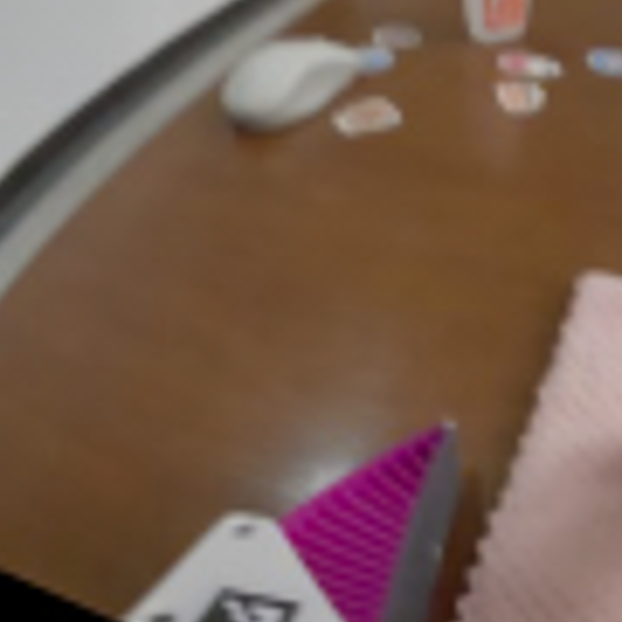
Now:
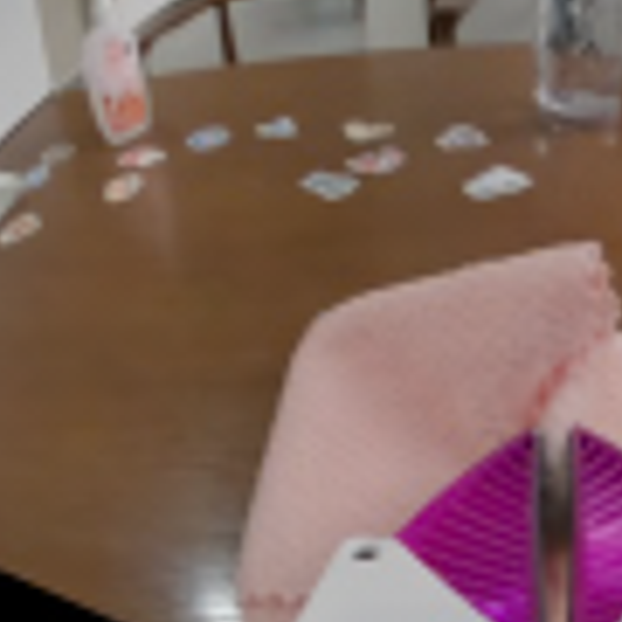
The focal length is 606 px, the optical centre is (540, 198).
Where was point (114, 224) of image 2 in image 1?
[525, 140]
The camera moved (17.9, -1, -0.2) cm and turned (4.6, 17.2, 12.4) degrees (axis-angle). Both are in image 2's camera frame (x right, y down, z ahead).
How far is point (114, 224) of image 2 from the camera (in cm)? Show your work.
Match in image 1: (525, 140)
Lens distortion: too large to triangulate
Depth by eye ≈ 34.4 cm
